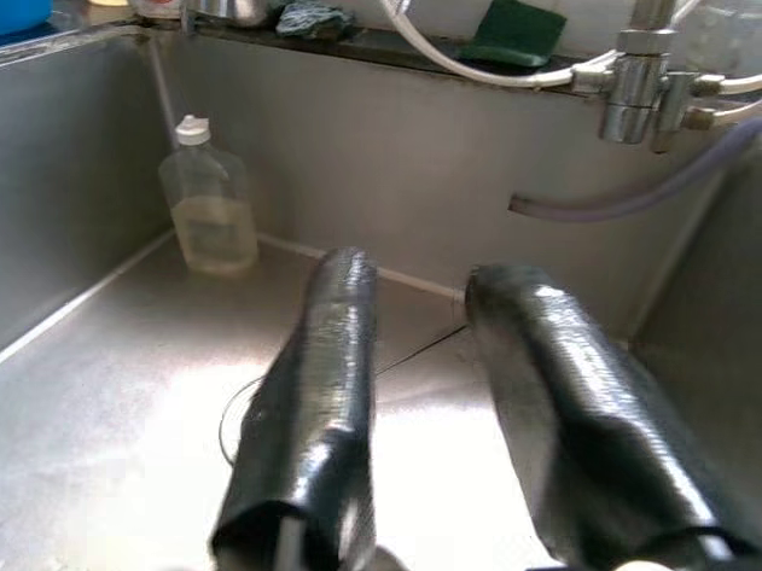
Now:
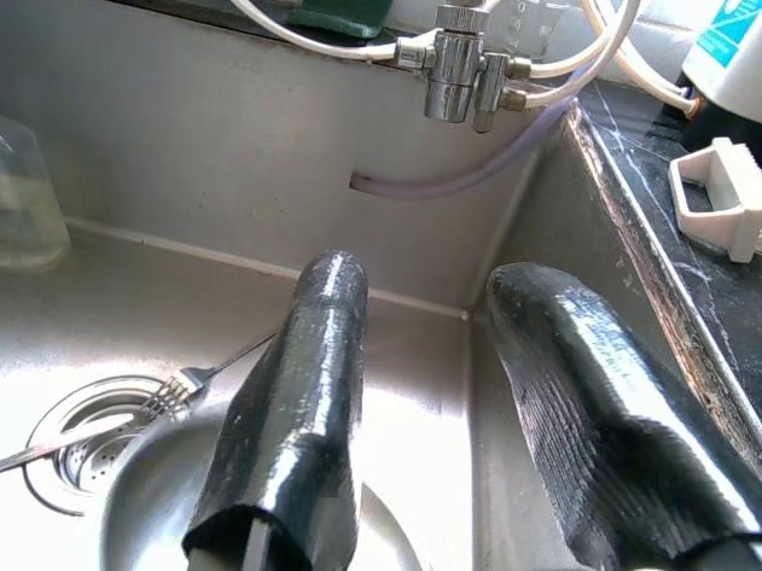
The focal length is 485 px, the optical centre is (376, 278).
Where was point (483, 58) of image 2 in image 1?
[666, 78]
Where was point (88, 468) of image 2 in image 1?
hidden
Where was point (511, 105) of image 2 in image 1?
[696, 124]
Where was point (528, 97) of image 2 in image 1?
[716, 114]
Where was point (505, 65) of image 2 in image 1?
[691, 84]
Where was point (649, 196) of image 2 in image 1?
out of view
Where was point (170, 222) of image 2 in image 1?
[339, 239]
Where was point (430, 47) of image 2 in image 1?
[608, 71]
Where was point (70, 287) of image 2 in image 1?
[256, 292]
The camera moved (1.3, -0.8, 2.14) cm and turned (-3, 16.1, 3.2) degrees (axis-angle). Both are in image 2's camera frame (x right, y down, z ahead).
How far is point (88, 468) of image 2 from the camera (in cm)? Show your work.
Match in image 1: hidden, so can't triangulate
Depth by eye ≈ 32.9 cm
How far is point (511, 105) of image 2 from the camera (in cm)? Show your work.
Match in image 1: (696, 124)
Lens distortion: small
Without the rotation = (696, 124) rotated by (3, -16.1, -3.2) degrees = (523, 104)
Shift in x = 523 − 511 = 12 px
Pixels from centre = 523 − 376 = 147 px
Depth = (focal length × move right − pixels from centre × move ahead) ÷ shift = (485 × 1.3 − 147 × 2.14) ÷ 12 = (630.5 − 314.58) ÷ 12 = 315.92 ÷ 12 = 26.3 cm
